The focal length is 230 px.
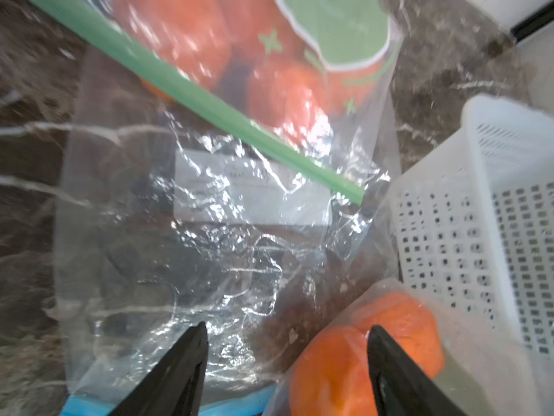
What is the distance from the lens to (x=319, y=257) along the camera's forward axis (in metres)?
0.21

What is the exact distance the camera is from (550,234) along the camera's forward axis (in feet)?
0.89

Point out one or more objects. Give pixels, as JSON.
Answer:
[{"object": "empty clear bag", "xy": [188, 234]}, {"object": "bagged orange", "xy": [335, 367]}]

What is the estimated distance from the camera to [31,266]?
134mm

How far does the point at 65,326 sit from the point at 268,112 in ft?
0.53

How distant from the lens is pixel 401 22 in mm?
342

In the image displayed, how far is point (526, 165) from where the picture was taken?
0.900ft

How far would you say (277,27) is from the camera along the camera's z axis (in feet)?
0.42

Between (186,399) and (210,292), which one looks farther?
(210,292)

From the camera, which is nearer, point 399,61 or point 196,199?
point 196,199

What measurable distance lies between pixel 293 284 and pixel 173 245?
0.10 metres

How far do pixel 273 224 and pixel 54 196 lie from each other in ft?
0.47

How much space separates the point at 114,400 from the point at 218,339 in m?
0.06

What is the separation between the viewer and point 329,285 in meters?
0.21

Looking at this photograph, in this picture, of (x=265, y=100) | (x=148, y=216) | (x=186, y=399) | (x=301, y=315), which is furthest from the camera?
(x=301, y=315)

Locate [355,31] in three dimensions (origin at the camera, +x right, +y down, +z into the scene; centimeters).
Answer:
(5.3, -11.1, 15.4)

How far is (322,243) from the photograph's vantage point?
0.703 feet

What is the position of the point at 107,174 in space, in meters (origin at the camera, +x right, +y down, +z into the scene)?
(-0.111, -0.021, 0.156)
